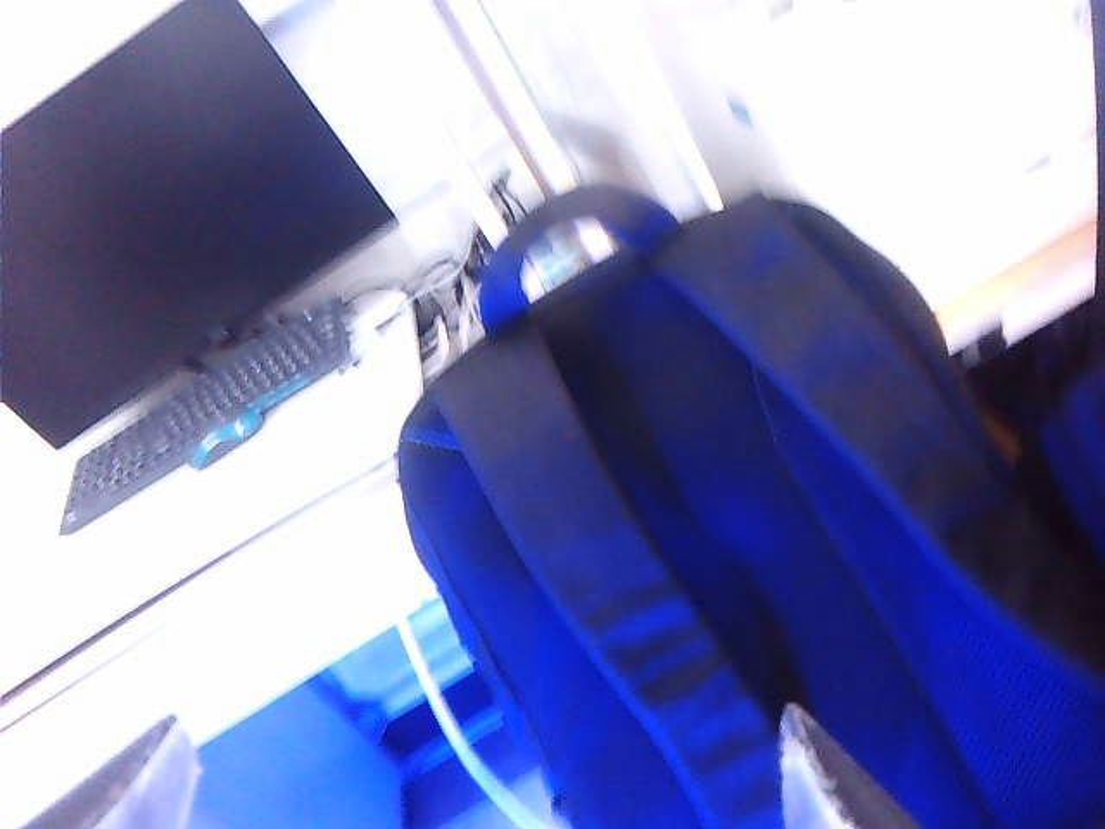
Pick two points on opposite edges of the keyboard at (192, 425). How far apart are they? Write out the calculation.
Actual size ≈ 41.1 cm
Endpoints: (64, 515), (350, 316)
Apparent size = √((350 - 64)² + (515 - 316)²) = 348 px
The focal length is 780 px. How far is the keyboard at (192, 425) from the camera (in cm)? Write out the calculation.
Depth = focal length × actual size / apparent size = 780 × 41.1 / 348 = 92.1 cm
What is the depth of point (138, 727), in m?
0.638
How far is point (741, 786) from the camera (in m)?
0.409
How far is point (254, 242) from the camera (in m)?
0.903
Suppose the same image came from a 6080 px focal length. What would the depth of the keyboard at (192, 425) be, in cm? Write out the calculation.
Depth = focal length × actual size / apparent size = 6080 × 41.1 / 348 = 718.1 cm
